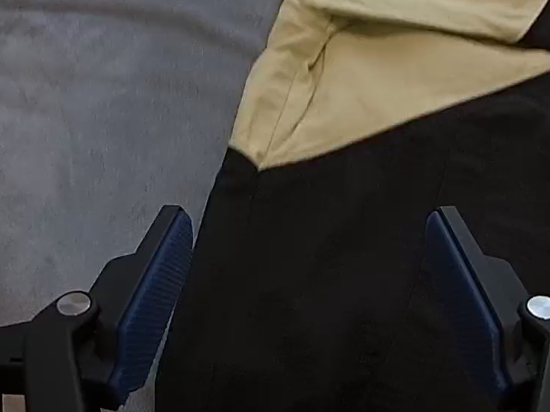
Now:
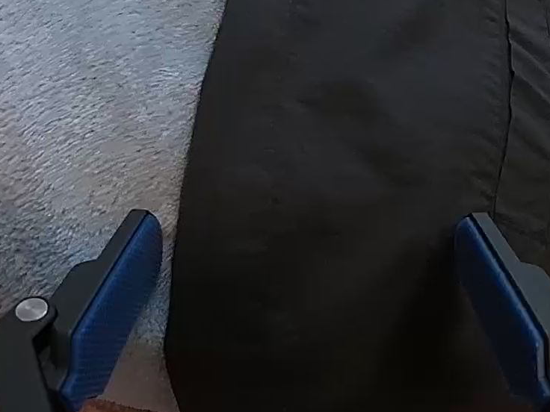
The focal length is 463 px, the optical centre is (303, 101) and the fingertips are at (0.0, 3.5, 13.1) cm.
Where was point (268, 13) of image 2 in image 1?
[227, 239]
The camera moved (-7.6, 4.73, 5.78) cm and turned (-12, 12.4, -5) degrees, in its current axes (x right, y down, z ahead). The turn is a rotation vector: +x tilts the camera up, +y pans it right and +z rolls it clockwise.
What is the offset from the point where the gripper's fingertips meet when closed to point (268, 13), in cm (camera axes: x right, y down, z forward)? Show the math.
In image 1: (227, 239)
Lens distortion: small
Without the rotation = (227, 239) rotated by (12, -12.4, 5) degrees = (115, 132)
Parallax in x = 115 - 268 = -153 px
Pixels from centre = 115 - 303 = -188 px
Depth = (focal length · move right - pixels from centre · move ahead) / parallax = (463 · (-7.6) - (-188) · 5.78) / (-153) = (-3518.8 - (-1086.64)) / (-153) = -2432.16 / (-153) = 15.9 cm
Right of the camera = (x - centre x) · depth / focal length = (268 - 303) · 15.9 / 463 = -1.2 cm
Down from the camera = (y - centre y) · depth / focal length = (13 - 101) · 15.9 / 463 = -3.0 cm
Offset = (right, down, depth) - fingertips = (-1.2, -3.0, 15.9) - (0.0, 3.5, 13.1) = (-1.2, -6.5, 2.8) cm
Between the fingers? no
